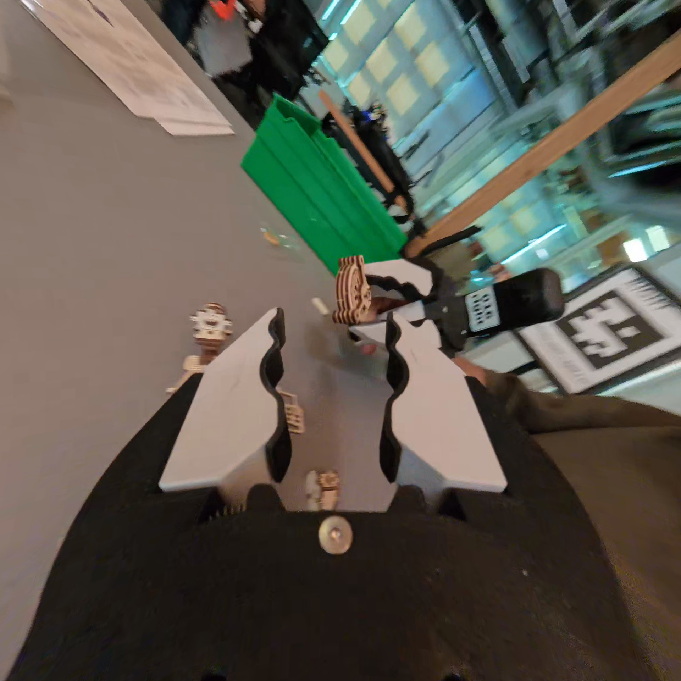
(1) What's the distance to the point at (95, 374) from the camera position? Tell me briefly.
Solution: Roughly 15.2 centimetres from the viewpoint.
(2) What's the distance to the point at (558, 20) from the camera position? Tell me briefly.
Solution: Roughly 291.0 centimetres from the viewpoint.
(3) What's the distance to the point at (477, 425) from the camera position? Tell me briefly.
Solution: Roughly 7.6 centimetres from the viewpoint.
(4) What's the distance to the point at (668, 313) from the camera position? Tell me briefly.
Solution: Roughly 63.5 centimetres from the viewpoint.
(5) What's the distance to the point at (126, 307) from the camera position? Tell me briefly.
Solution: Roughly 18.3 centimetres from the viewpoint.
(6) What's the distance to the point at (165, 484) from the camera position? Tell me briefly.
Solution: Roughly 6.2 centimetres from the viewpoint.
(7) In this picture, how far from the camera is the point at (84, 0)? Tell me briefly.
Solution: About 33.6 centimetres from the camera.
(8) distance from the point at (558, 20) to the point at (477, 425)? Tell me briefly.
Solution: About 485.3 centimetres apart.
